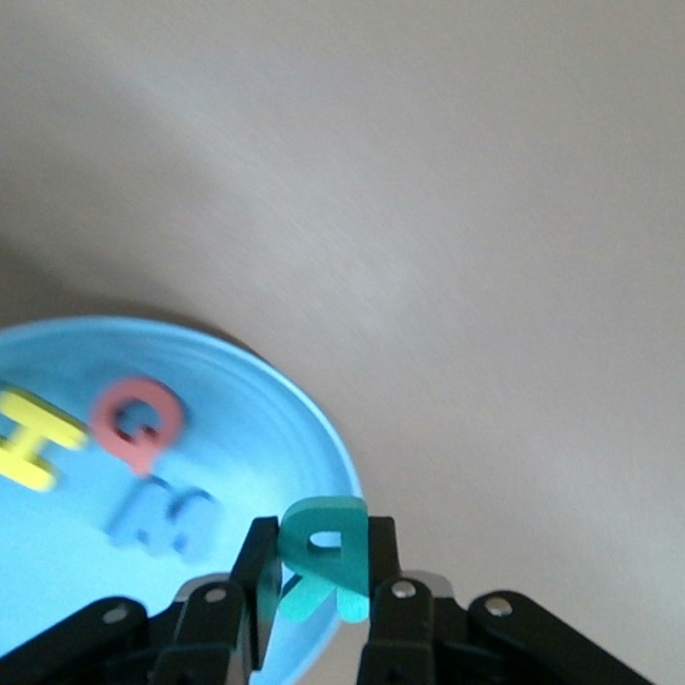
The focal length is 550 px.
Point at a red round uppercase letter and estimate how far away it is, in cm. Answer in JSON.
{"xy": [139, 448], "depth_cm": 21.1}
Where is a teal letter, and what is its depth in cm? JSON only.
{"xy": [326, 570], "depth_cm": 14.3}
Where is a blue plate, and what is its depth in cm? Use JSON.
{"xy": [3, 555], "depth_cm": 21.0}
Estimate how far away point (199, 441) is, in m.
0.223
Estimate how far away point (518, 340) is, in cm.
26.3
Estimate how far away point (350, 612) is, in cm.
14.8
